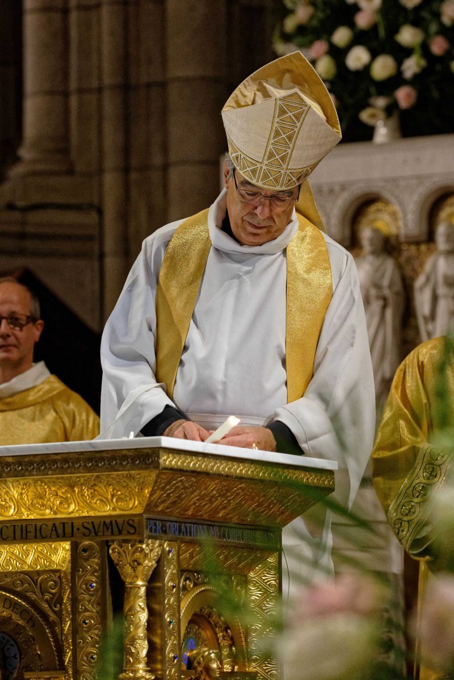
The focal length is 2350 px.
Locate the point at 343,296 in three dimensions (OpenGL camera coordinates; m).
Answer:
(0.32, 0.12, -6.48)

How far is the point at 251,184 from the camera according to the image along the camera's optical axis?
6318mm

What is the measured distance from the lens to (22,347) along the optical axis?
31.0 ft

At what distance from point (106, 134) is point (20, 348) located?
195 inches

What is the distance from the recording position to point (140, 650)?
448cm

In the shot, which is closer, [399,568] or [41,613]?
[41,613]

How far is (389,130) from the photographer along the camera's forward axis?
465 inches

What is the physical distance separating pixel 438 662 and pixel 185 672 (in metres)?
3.06

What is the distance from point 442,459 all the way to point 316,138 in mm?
939

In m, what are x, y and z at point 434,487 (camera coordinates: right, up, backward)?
(0.55, -0.39, -6.26)

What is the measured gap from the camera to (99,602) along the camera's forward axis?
15.2 ft

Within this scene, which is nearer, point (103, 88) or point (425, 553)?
point (425, 553)

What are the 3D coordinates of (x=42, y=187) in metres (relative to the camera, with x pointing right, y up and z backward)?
(-1.11, 0.91, -14.07)

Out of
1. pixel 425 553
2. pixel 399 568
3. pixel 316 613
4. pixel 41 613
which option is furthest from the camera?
pixel 399 568

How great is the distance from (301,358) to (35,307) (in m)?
3.45

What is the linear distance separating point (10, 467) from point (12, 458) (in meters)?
0.02

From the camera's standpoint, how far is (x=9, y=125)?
1513 centimetres

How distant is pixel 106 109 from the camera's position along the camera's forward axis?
14.2 m

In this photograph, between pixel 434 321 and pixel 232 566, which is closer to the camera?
pixel 232 566

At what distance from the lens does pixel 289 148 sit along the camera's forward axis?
6.33 meters

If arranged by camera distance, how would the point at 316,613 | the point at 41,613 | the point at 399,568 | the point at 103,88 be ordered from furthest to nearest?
the point at 103,88, the point at 399,568, the point at 41,613, the point at 316,613

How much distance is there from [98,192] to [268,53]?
1334mm

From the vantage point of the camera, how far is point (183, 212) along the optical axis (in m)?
13.7
